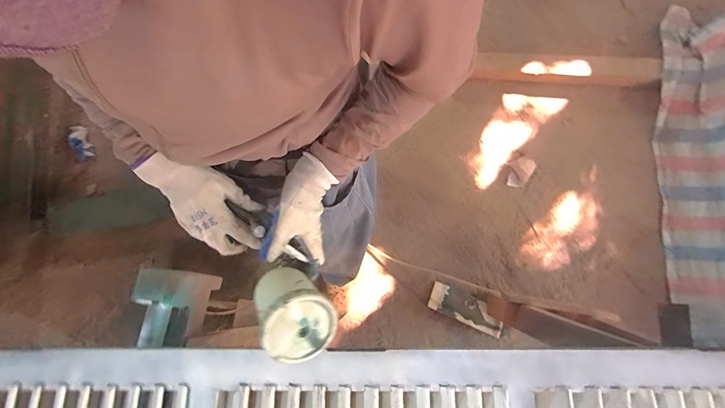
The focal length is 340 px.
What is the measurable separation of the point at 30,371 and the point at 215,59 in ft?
2.343

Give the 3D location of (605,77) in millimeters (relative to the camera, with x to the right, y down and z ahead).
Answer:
(1040, -540, 1436)

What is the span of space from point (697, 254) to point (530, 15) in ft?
3.951

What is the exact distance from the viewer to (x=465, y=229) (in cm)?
132.2

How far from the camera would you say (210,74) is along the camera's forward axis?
0.711 feet

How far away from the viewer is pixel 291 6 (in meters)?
0.180

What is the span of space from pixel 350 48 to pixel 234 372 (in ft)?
1.851

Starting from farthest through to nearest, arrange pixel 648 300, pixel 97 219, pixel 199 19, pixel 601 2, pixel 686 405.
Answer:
1. pixel 601 2
2. pixel 97 219
3. pixel 648 300
4. pixel 686 405
5. pixel 199 19

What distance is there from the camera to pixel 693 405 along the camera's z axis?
1.730ft

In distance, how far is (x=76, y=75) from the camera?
8.97 inches

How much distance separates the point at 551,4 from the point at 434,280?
1.416m

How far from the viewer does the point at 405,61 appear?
0.255 metres

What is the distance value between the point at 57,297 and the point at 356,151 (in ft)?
4.744

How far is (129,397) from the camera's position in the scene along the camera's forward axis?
55.8 cm

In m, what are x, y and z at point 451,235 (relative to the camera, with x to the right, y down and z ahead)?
(0.350, 0.122, 1.315)

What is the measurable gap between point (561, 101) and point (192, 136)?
1520 millimetres

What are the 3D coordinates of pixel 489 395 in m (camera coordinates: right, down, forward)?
(0.205, 0.310, 0.544)

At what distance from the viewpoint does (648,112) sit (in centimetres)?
140.8

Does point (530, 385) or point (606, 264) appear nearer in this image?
point (530, 385)

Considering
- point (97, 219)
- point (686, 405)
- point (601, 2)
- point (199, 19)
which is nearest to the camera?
point (199, 19)

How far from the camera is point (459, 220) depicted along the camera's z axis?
133.3 cm

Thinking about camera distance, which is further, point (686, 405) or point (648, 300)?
point (648, 300)

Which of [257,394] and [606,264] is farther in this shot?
[606,264]
